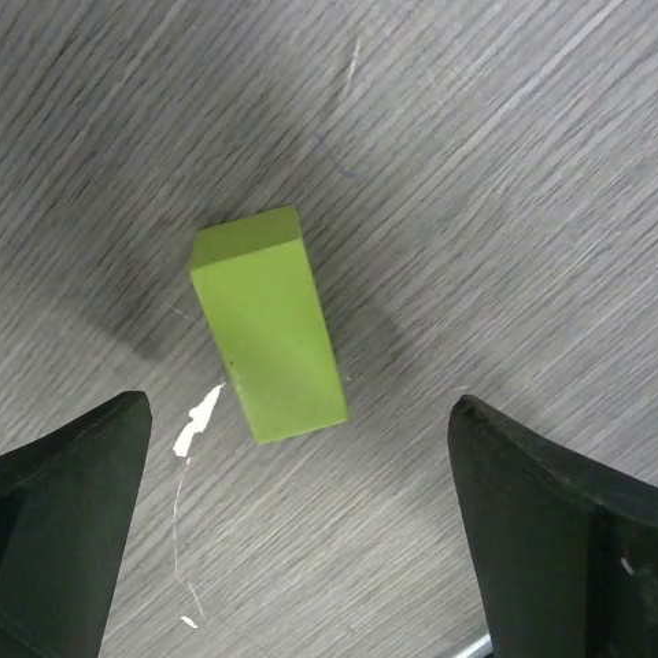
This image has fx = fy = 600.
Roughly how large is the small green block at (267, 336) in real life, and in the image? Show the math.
Actual size ≈ 5.2 cm
Opposite edges: (237, 221), (293, 434)
Size in the image = √((293 - 237)² + (434 - 221)²) = 220 px
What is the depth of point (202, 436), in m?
0.174
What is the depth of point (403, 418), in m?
0.180
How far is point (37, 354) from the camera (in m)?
0.155
